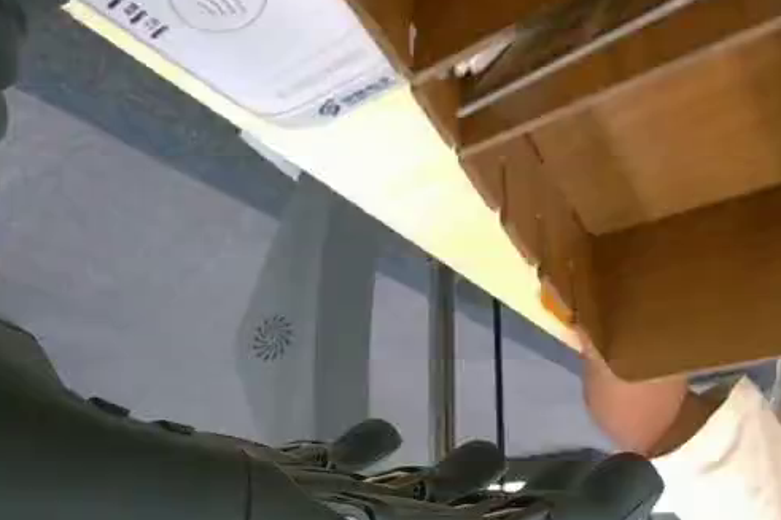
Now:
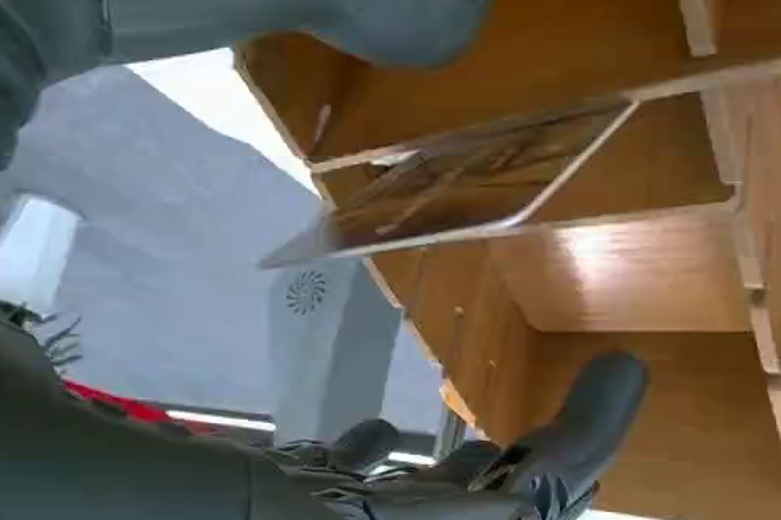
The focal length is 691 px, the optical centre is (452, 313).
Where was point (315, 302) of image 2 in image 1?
[283, 346]
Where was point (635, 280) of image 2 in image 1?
[689, 156]
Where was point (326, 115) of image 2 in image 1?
[414, 32]
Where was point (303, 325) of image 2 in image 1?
[273, 368]
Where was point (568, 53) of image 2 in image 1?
out of view
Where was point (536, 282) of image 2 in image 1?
[593, 184]
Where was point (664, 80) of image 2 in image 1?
out of view
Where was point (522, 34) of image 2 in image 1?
out of view
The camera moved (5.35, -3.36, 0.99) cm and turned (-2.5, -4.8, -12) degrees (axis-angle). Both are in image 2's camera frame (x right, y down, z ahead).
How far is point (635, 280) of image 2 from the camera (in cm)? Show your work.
Match in image 1: (689, 156)
Lens distortion: small
Without the rotation = (689, 156) rotated by (2.5, 4.8, 12) degrees = (790, 180)
Shift in x = 790 - 635 = 155 px
Pixels from centre = 790 - 452 = 338 px
Depth = (focal length · move right - pixels from centre · move ahead) / shift = (691 · 5.35 - 338 · 0.99) / 155 = (3696.85 - 334.62) / 155 = 3362.23 / 155 = 21.7 cm
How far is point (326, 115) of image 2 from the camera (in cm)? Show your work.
Match in image 1: (414, 32)
Lens distortion: small
Without the rotation = (414, 32) rotated by (2.5, 4.8, 12) degrees = (535, 0)
Shift in x = 535 - 326 = 209 px
Pixels from centre = 535 - 452 = 83 px
Depth = (focal length · move right - pixels from centre · move ahead) / shift = (691 · 5.35 - 83 · 0.99) / 209 = (3696.85 - 82.17) / 209 = 3614.68 / 209 = 17.3 cm
